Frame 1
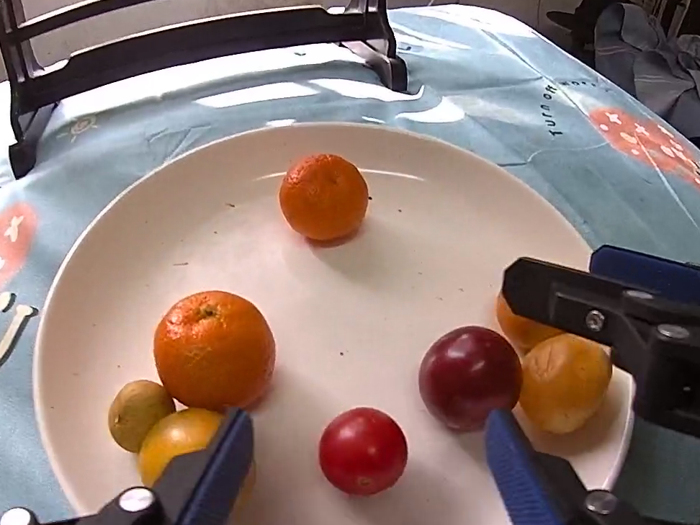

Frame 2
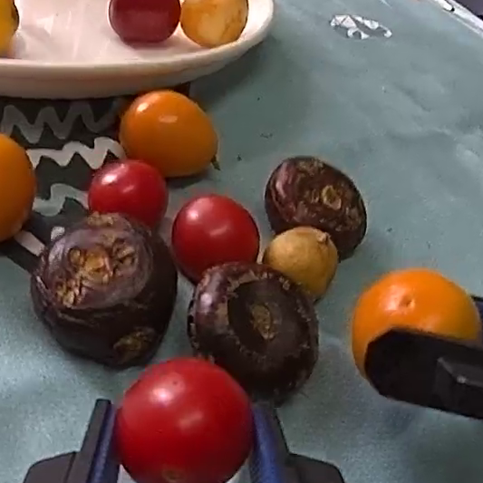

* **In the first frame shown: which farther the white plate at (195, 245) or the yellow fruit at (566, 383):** The white plate.
